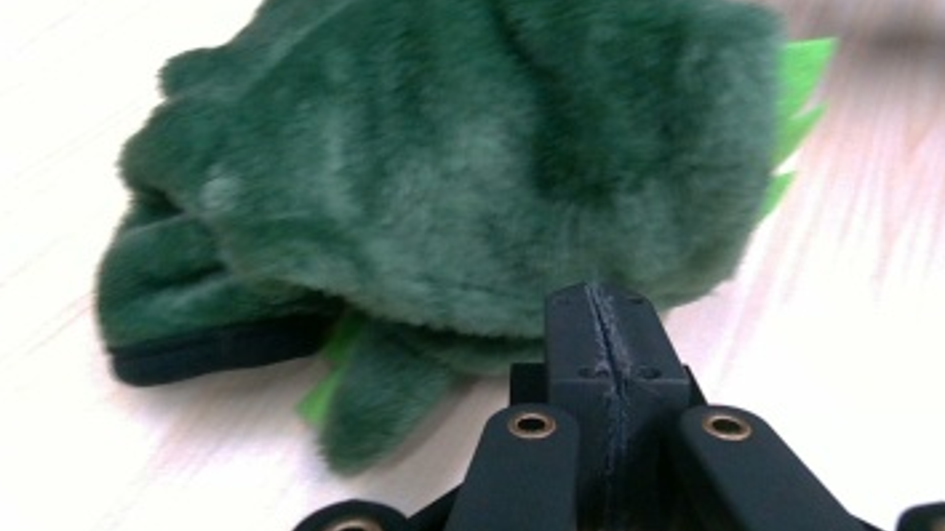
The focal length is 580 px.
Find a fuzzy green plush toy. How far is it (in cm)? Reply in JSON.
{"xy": [452, 142], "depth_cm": 11.4}
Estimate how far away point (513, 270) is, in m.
0.12
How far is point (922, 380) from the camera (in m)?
0.17
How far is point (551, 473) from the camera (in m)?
0.06
